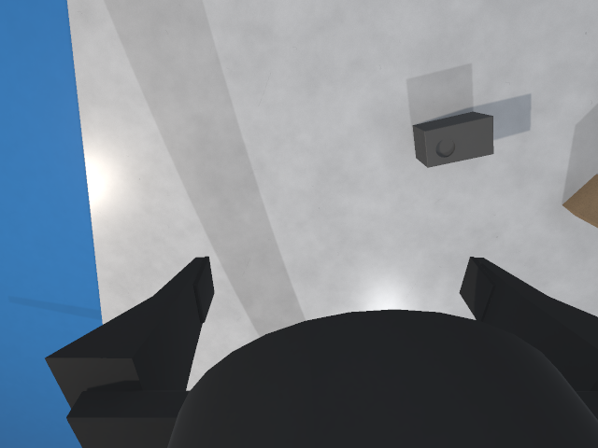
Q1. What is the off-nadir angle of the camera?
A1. Approx. 24°

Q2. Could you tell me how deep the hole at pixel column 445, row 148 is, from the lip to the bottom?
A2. Approx. 4 mm

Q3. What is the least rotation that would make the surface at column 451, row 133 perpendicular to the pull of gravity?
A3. Approx. 0°

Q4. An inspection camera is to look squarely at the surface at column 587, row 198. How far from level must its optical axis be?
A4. Approx. 0°

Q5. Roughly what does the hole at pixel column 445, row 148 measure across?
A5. Approx. 20 mm

